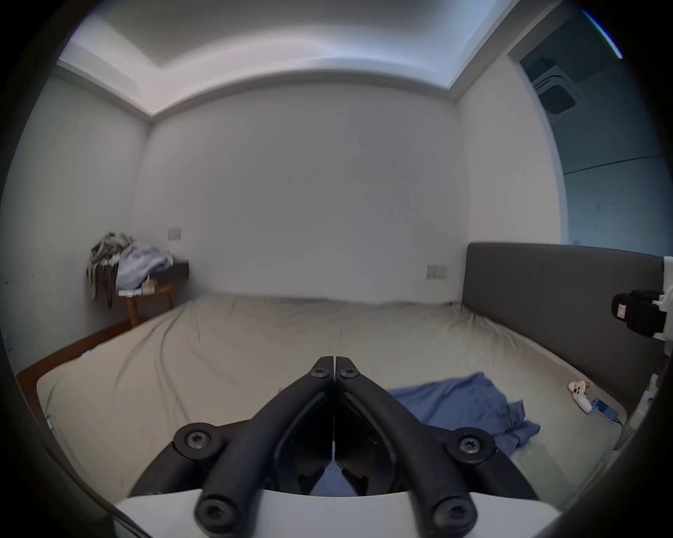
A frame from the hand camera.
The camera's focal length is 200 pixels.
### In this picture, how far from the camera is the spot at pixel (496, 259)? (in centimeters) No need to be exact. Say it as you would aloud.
Ninety-eight centimetres

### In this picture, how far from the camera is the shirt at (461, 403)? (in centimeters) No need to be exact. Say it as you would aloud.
Forty centimetres

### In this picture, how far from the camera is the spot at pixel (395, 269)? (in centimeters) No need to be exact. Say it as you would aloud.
One hundred thirty-seven centimetres

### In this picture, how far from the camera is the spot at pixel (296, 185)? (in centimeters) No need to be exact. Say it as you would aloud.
One hundred thirty-one centimetres

